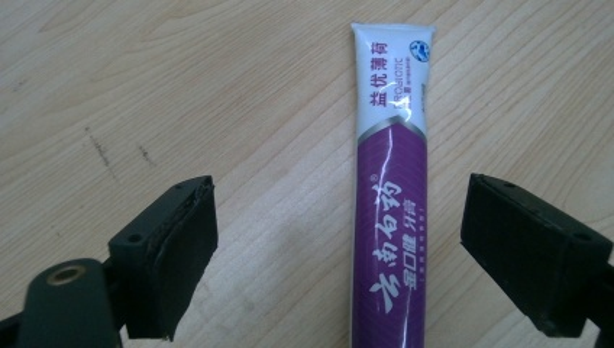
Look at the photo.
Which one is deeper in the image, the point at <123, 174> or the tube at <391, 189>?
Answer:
The point at <123, 174>
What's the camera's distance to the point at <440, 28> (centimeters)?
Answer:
18.0 cm
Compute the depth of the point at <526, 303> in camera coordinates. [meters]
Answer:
0.073 m
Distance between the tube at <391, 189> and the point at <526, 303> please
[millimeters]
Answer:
72 mm
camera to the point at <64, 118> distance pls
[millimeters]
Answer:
189 mm
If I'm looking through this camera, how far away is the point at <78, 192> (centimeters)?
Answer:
17.7 cm
